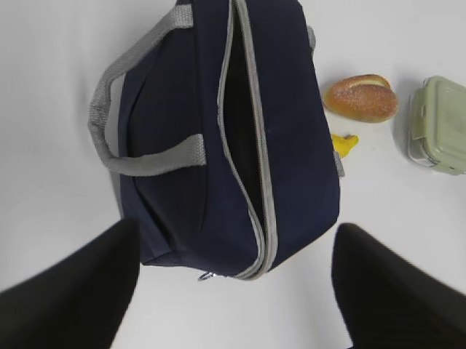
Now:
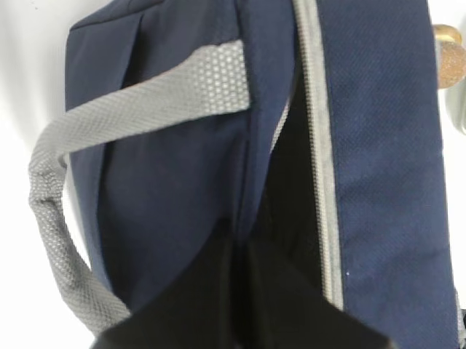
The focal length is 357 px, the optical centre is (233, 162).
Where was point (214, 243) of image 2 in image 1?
on the gripper
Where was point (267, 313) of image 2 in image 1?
on the gripper
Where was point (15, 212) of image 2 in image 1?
[92, 146]
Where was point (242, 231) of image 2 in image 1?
on the gripper
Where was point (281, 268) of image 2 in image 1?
on the gripper
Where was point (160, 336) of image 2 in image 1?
on the gripper
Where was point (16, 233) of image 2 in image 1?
[90, 159]
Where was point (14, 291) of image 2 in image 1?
[81, 196]
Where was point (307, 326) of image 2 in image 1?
on the gripper
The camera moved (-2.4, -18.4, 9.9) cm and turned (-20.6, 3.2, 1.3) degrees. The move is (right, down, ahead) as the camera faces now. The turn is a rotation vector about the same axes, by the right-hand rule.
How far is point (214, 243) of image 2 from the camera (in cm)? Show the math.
Match in image 1: it moves with the camera, so can't triangulate
Depth by eye ≈ 9.8 cm
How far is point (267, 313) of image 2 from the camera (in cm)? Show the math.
Match in image 1: it moves with the camera, so can't triangulate
Depth by eye ≈ 6.7 cm
